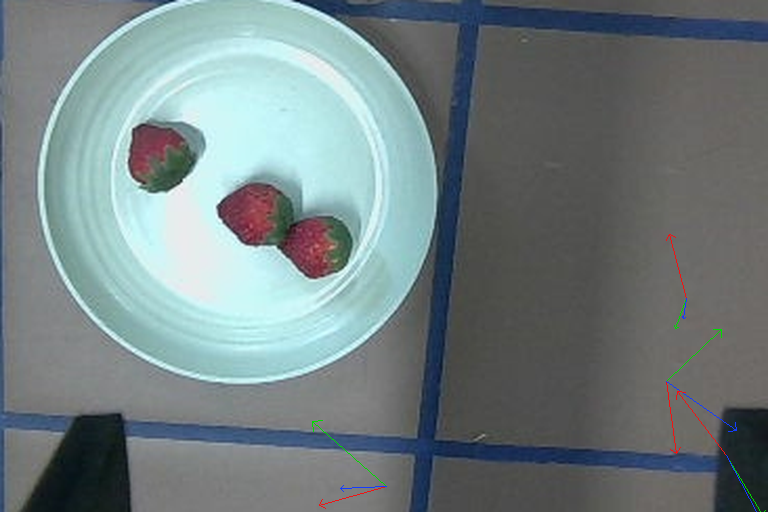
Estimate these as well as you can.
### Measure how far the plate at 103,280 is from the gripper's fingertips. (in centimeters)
Around 37.0 centimeters

